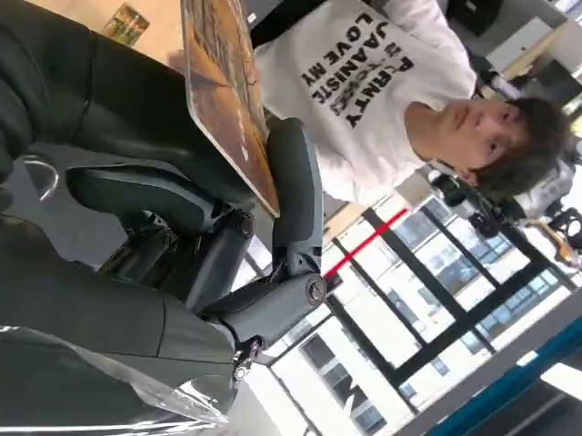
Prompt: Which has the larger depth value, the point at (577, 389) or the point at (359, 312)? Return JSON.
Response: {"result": "point at (359, 312)"}

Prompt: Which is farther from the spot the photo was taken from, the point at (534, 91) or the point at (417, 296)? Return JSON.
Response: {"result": "point at (417, 296)"}

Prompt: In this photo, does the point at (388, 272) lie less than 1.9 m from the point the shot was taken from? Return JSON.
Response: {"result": false}

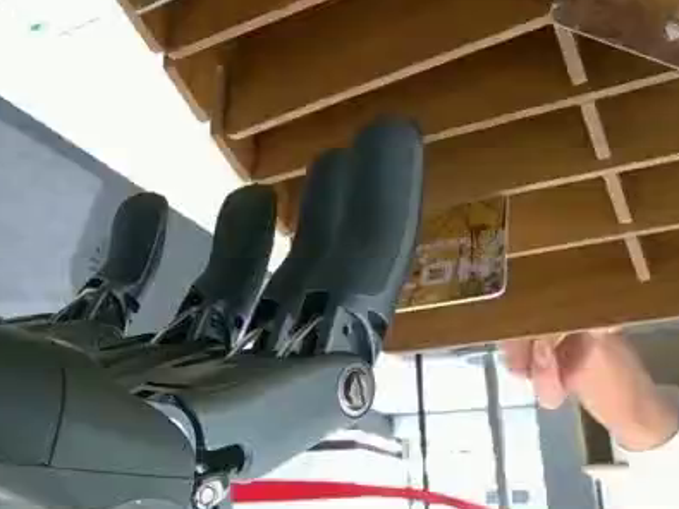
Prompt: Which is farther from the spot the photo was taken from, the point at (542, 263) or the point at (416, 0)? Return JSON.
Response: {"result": "point at (542, 263)"}

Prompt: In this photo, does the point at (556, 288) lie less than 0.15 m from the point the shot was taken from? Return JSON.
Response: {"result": false}

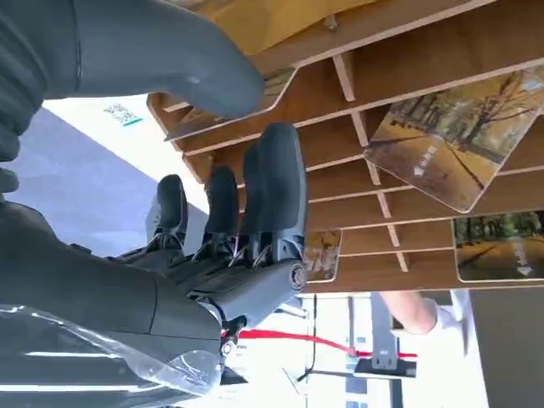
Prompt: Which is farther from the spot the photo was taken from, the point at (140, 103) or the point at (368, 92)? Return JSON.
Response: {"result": "point at (140, 103)"}

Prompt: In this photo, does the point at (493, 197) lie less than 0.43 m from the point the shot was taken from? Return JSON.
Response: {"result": true}

